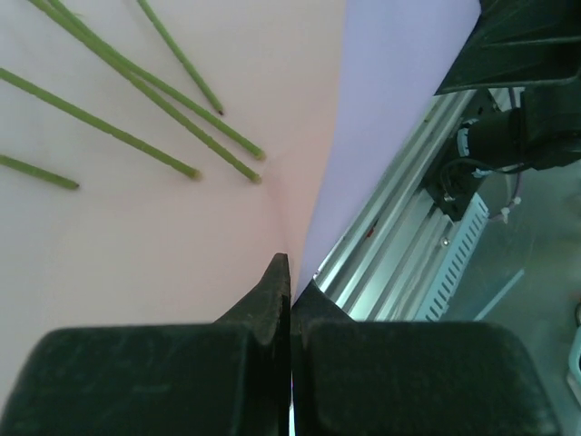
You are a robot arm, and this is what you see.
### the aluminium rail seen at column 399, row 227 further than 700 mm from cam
No

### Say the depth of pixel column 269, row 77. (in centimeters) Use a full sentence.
Along the camera's viewing axis, pixel column 269, row 77 is 30.6 cm out.

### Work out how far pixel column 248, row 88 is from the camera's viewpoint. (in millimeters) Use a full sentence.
From the lens, pixel column 248, row 88 is about 294 mm away.

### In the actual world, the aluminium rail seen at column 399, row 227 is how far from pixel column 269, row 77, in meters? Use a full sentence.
Measured in 3D, the distance from the aluminium rail seen at column 399, row 227 to pixel column 269, row 77 is 0.197 m.

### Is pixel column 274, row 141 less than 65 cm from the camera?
Yes

